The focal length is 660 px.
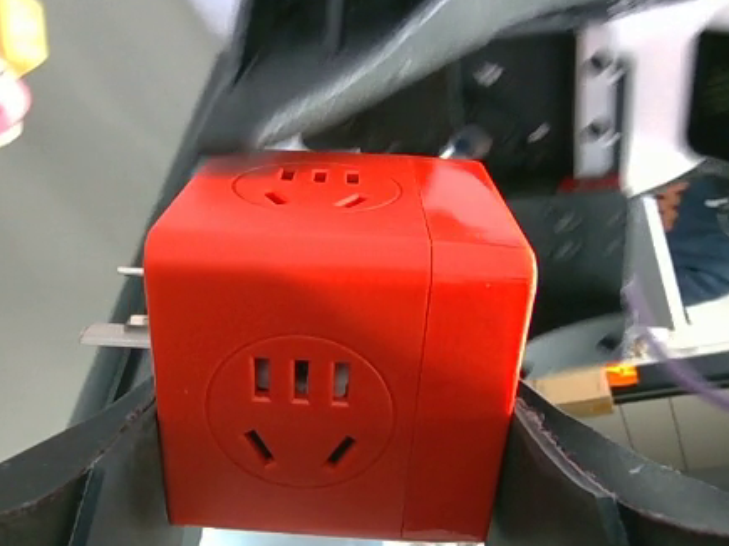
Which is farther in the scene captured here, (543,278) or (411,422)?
(543,278)

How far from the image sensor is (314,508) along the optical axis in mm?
112

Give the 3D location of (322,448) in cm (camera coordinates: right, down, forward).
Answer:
(-0.7, 2.9, 10.6)

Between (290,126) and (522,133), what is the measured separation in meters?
0.11

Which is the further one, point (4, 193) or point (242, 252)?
point (4, 193)

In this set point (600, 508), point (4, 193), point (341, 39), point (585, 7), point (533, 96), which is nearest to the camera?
point (600, 508)

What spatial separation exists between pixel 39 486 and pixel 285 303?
0.04m

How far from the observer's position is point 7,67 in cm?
36.4

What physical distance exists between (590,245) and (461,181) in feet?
0.36

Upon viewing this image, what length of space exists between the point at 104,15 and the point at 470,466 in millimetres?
571

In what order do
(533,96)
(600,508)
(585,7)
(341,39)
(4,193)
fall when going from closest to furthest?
1. (600,508)
2. (341,39)
3. (585,7)
4. (533,96)
5. (4,193)

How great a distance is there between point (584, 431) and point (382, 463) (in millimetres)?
32

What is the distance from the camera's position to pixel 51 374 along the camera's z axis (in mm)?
420

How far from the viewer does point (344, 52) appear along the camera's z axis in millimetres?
141

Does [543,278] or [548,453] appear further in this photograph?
[543,278]

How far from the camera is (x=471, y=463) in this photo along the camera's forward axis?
4.25 inches

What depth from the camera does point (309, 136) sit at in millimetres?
197

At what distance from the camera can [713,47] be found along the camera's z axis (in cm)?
19.6

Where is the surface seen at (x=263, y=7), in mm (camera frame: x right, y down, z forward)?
(-25, -65, 160)

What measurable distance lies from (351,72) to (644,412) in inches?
196.46

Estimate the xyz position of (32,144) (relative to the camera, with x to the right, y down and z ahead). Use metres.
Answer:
(-0.234, -0.091, 0.449)

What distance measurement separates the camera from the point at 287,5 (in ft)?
0.54

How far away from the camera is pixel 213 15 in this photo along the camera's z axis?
77.6 cm
